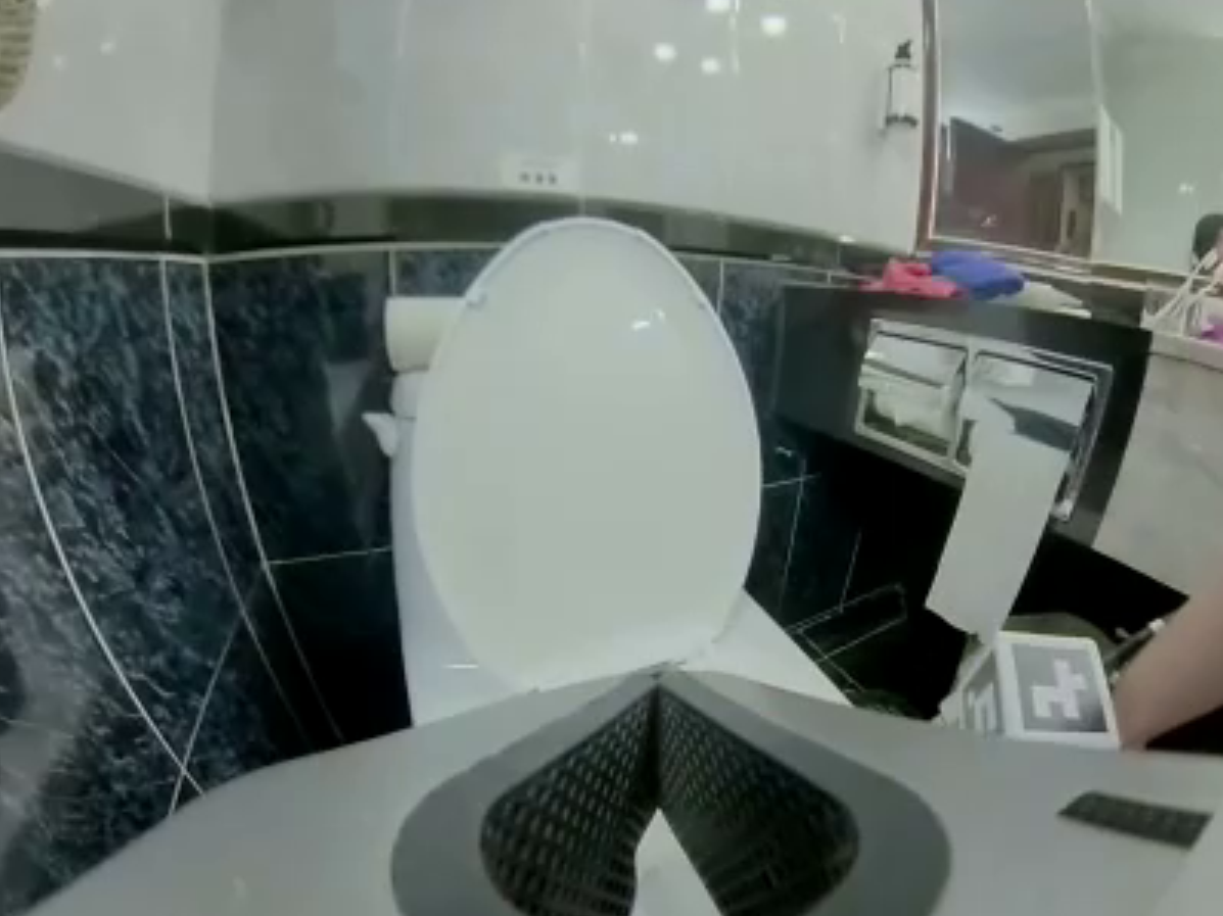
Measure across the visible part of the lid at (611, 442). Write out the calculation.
True size ≈ 33.7 cm
Opposite edges: (412, 482), (752, 415)
Apparent size = √((752 − 412)² + (482 − 415)²) = 347 px
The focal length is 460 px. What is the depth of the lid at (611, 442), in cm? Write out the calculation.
Distance from the camera = focal length × true size / apparent size = 460 × 33.7 / 347 = 44.7 cm
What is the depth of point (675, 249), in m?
0.638
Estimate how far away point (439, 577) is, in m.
0.368
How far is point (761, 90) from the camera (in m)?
0.608
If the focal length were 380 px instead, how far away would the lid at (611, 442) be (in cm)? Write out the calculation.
Distance from the camera = focal length × true size / apparent size = 380 × 33.7 / 347 = 36.9 cm
